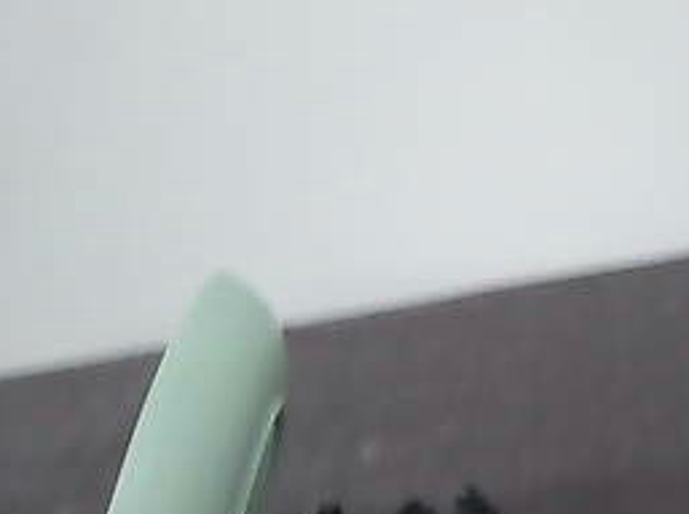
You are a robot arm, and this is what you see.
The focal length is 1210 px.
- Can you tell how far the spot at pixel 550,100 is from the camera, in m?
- ~0.747 meters
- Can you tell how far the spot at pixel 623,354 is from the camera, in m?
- ~0.665 meters
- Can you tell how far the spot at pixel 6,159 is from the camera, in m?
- ~0.805 meters
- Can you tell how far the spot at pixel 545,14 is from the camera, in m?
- ~0.728 meters
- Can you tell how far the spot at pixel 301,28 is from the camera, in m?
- ~0.749 meters
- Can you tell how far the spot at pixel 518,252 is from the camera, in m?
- ~0.788 meters
